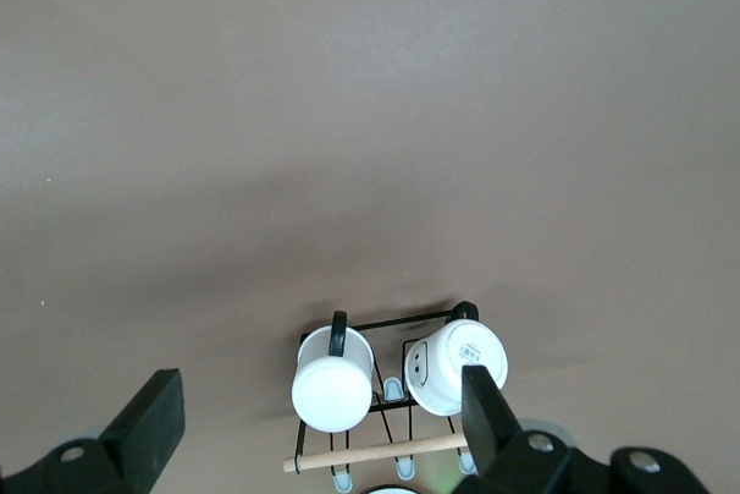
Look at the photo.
what depth is the cup at (331, 387) at
Give it in m. Roughly is fine.
Answer:
0.50 m
in gripper frame, up/down to the cup at (331, 387)? Give it in m. Roughly is fine.
Answer:
down by 0.17 m
